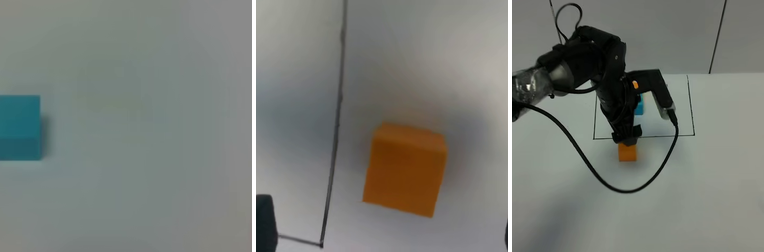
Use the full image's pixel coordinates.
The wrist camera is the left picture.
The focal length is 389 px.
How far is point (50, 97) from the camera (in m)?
0.400
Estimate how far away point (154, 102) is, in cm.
39.8
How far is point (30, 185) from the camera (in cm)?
34.2
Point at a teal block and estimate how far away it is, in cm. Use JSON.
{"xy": [15, 126], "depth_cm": 32.8}
